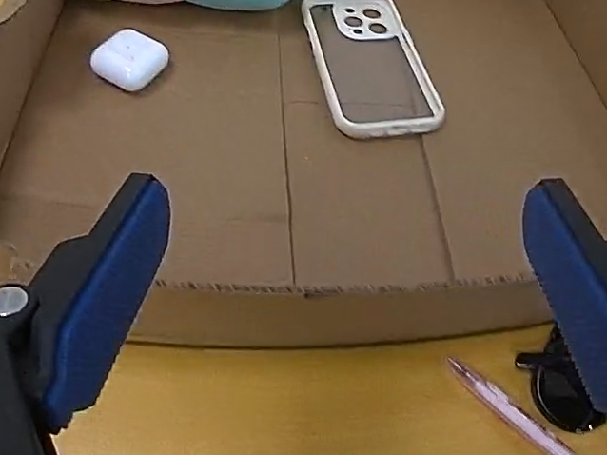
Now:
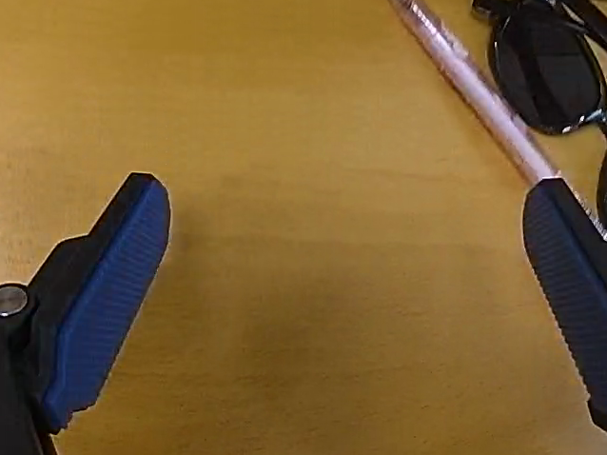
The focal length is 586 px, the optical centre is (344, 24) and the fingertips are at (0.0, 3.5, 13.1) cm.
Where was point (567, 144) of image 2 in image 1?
[603, 437]
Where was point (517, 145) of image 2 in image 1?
out of view
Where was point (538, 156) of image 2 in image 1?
out of view
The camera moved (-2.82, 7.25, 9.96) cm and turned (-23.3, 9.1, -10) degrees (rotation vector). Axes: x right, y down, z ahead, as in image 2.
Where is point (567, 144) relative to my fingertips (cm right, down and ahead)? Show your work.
In image 1: (603, 437)
Lens distortion: too large to triangulate
Depth ≈ 21.1 cm
Right of the camera ≈ 8.6 cm
Down from the camera ≈ 4.6 cm
Offset = (right, down, depth) − fingertips = (8.6, 4.6, 21.1) − (0.0, 3.5, 13.1) = (8.6, 1.1, 8.0) cm
Would closing now pinch that exact spot? no
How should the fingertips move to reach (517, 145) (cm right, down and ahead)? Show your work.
In image 1: out of view, so can't triangulate
Depth ≈ 19.1 cm
Right of the camera ≈ 5.9 cm
Down from the camera ≈ 4.1 cm
Offset = (right, down, depth) − fingertips = (5.9, 4.1, 19.1) − (0.0, 3.5, 13.1) = (5.9, 0.6, 6.0) cm
Would closing now pinch that exact spot? no
